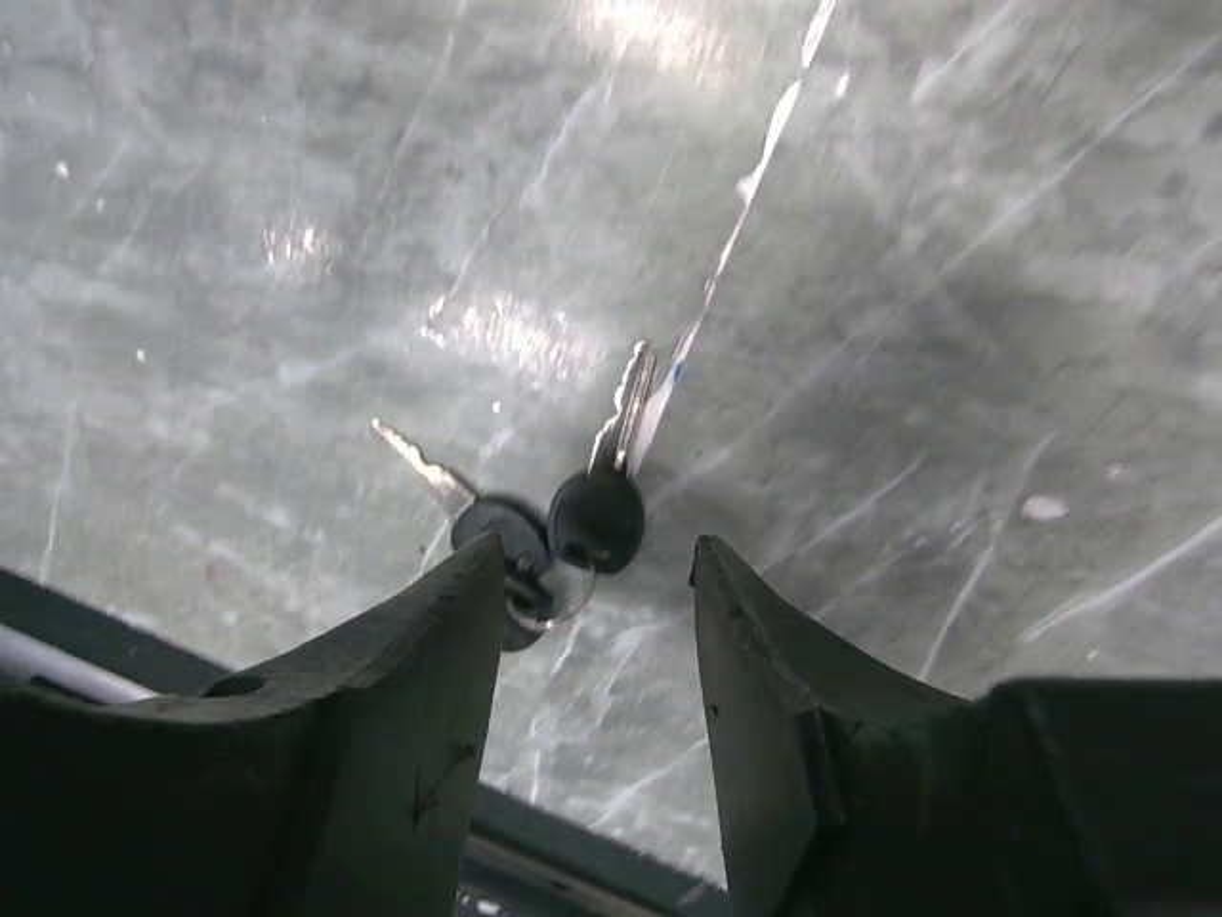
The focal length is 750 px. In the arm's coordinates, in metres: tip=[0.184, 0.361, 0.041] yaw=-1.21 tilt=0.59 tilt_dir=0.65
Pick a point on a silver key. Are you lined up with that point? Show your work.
Silver key: pixel (613, 444)
Where the gripper would land: (619, 507)
Error right in the image ~ -0.003 m
Error up in the image ~ 0.013 m
Image right, in the arm's axes = (cos(yaw), sin(yaw)) = (cos(-1.21), sin(-1.21)) = (0.353, -0.936)
Image up, in the arm's axes = (-sin(yaw), cos(yaw)) = (0.936, 0.353)
Move = error right * image right + error up * image up = -0.003 * (0.353, -0.936) + 0.013 * (0.936, 0.353) = (0.011, 0.007) m
New position = tip + move = (0.184, 0.361) + (0.011, 0.007) = (0.195, 0.368) m
Length of the move = sqrt(0.011**2 + 0.007**2) = 0.013 m
Lined up (within 0.02 m)? 0.013 < 0.02, so yes
